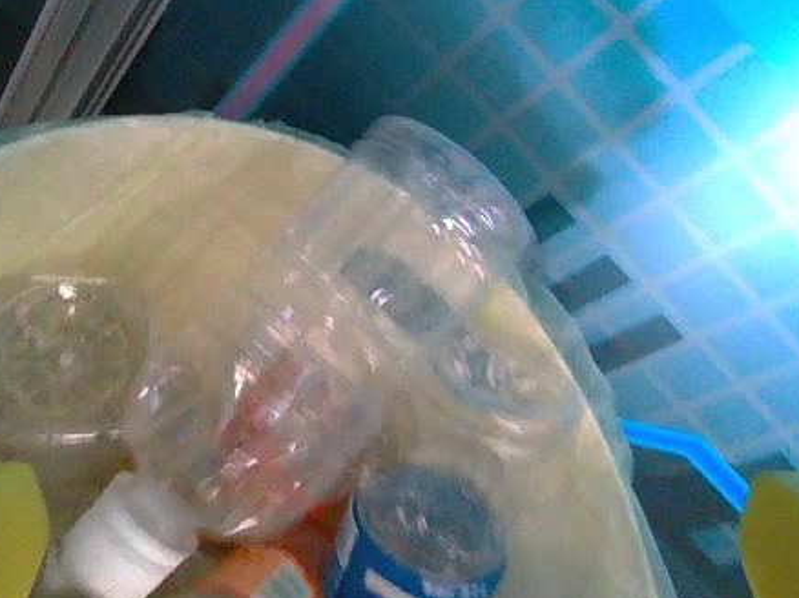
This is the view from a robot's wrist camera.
1. Along the gripper's pointing direction, would the liner at (582, 409) lie beyond a 30 centimetres advance? Write 1 for yes and 0 for no.
0
2. teleop check: sideways distance from claw to the liner at (582, 409)? Write numbers in words.
seven centimetres right
